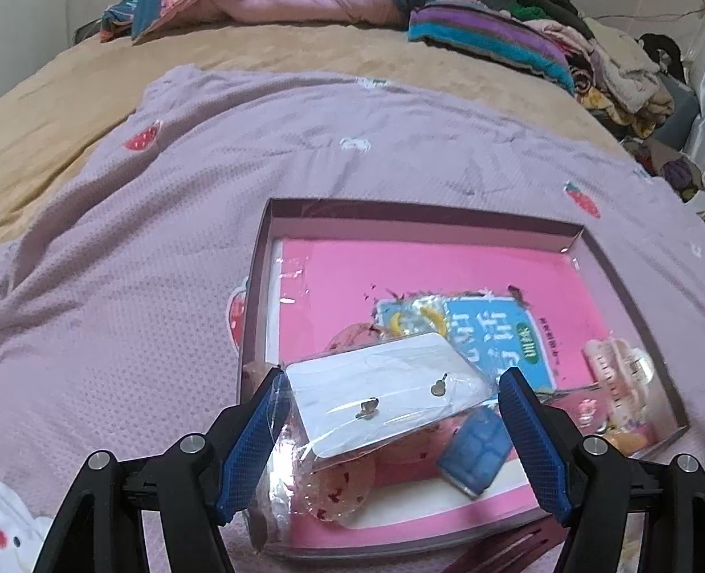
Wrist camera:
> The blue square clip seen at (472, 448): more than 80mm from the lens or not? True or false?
True
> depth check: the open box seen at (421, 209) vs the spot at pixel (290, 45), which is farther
The spot at pixel (290, 45)
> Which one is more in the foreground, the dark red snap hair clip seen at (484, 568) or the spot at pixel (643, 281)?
The dark red snap hair clip seen at (484, 568)
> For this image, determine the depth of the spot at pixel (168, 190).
266mm
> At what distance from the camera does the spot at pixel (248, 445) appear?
81mm
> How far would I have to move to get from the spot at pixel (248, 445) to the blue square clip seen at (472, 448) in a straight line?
126mm
